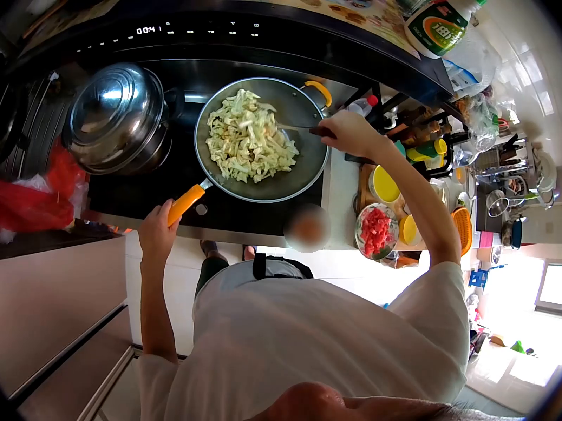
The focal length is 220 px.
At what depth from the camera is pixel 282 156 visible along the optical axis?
1.937 ft

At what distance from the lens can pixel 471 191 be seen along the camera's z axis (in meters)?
0.918

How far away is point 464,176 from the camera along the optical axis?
3.034 feet

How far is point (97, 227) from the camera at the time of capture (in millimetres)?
1006

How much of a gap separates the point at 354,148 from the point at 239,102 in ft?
1.174

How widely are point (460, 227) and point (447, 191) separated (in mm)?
272

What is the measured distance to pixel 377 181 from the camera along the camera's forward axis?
67.7 cm

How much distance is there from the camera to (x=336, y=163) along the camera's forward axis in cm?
76.5

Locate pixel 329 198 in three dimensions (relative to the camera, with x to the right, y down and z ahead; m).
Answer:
(0.168, -0.042, 0.743)

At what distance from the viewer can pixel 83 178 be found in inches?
21.14

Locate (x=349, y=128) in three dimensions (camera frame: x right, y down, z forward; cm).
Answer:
(11.5, -13.5, 32.9)

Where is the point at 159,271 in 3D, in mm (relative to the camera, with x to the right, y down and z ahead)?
(-243, 125, 373)

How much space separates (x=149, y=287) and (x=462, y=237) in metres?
1.383

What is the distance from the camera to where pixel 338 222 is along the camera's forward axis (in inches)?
29.72

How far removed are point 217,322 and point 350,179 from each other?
652 mm

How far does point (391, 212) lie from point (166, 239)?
74.8 cm

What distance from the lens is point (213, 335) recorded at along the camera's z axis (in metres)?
0.300
